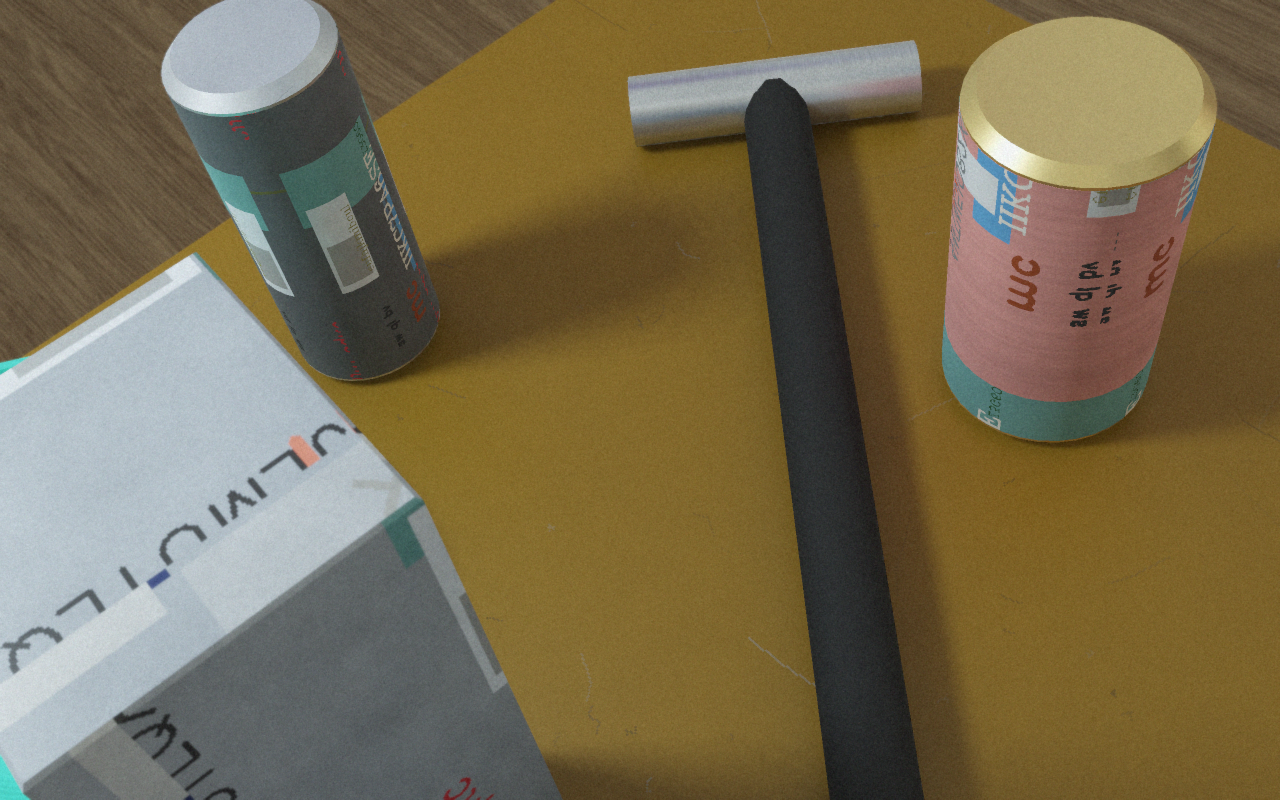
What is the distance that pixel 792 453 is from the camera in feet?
1.45

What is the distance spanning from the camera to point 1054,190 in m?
0.36

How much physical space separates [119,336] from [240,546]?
0.05 m

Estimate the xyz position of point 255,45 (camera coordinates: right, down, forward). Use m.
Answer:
(-0.112, -0.103, 0.413)

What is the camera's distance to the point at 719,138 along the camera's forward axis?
0.56m

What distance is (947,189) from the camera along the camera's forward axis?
0.53m

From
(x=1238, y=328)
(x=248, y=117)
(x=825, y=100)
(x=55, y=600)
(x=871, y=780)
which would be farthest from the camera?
(x=825, y=100)

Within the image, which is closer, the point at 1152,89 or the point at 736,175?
the point at 1152,89

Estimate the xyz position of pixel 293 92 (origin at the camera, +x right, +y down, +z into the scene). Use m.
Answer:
(-0.099, -0.087, 0.404)

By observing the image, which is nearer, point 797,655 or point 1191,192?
point 1191,192

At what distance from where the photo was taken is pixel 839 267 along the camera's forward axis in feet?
1.68

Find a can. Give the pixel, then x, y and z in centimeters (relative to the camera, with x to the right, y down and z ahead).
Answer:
(1069,221), at (11.2, -4.7, 37.1)

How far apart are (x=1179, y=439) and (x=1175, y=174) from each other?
11.7cm

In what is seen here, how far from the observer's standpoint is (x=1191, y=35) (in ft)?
6.29

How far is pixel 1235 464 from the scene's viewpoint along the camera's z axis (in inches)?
17.42

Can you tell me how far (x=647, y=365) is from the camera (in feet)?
1.62

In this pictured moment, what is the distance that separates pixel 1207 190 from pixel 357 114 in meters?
0.30

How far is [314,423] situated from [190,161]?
193.3cm
